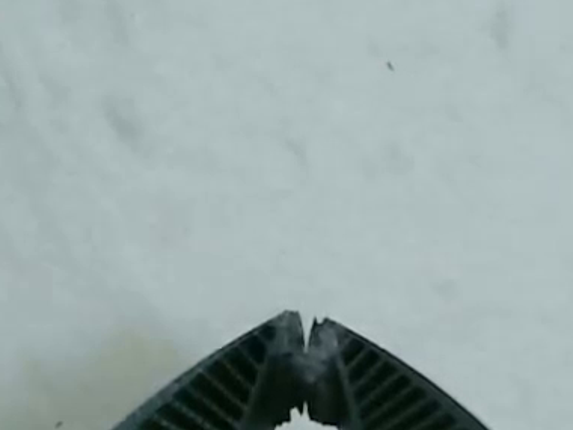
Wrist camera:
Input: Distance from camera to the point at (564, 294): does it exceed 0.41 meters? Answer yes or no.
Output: No
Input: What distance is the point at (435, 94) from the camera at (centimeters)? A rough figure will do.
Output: 24 centimeters
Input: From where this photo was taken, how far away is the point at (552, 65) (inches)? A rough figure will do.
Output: 10 inches
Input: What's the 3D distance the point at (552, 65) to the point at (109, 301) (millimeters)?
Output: 176 millimeters
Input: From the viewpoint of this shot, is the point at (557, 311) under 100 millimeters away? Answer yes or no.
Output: No
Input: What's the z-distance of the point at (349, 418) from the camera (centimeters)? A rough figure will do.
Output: 11 centimeters
